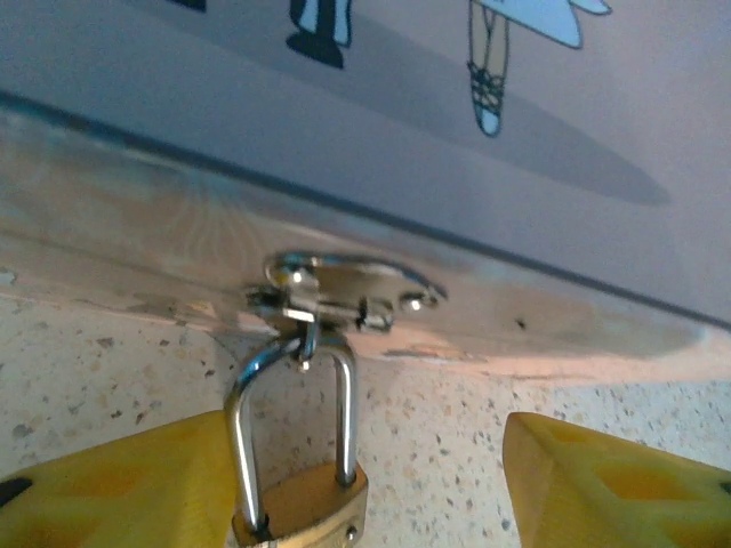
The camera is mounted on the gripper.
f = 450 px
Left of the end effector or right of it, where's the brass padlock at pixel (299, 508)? Left.
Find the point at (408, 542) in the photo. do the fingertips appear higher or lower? Higher.
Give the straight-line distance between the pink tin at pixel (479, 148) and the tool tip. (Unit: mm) 64 millimeters.
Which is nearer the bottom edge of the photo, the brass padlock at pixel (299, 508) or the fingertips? The brass padlock at pixel (299, 508).
